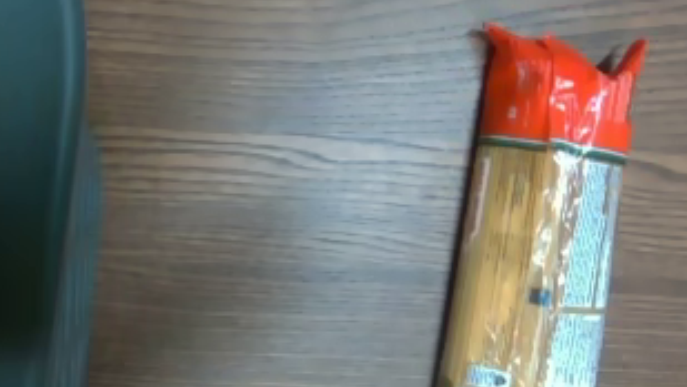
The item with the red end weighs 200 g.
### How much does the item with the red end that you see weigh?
200 g

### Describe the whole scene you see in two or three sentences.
I am looking down at a brown surface with a wood-grain pattern. On the right lies a clear packet of what looks like long, yellow pasta, with a red end and a printed label. Part of a smooth, dark teal object, possibly a container, shows along the left edge.

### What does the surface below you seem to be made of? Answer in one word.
Wood

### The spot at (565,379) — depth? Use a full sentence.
Along the camera's viewing axis, the spot at (565,379) is 0.378 meters out.

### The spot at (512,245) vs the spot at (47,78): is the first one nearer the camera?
No

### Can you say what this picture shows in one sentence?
A packet of what looks like spaghetti with a red end lies on a brown wood-grain surface, with part of a dark teal object at the left edge.

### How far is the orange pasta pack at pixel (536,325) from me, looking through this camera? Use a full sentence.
In this image, the depth of the orange pasta pack at pixel (536,325) is roughly 0.377 meters.

